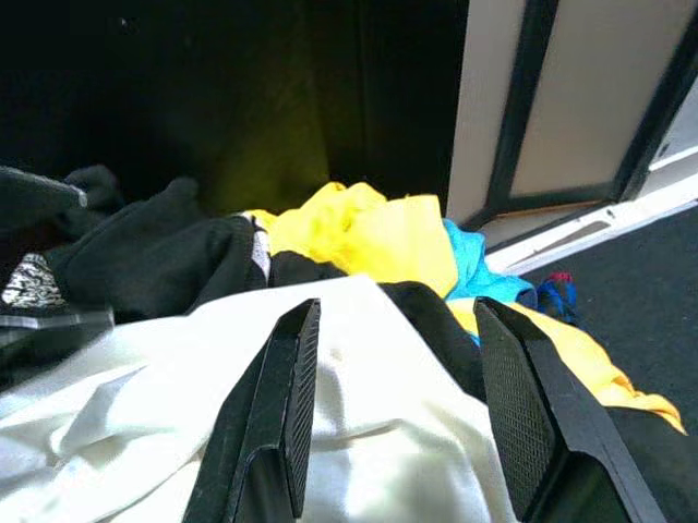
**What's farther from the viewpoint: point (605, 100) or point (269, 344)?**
Point (605, 100), by depth.

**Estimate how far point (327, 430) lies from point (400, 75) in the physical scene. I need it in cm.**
My estimate is 27.8 cm.

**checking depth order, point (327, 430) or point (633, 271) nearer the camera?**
Point (327, 430) is closest.

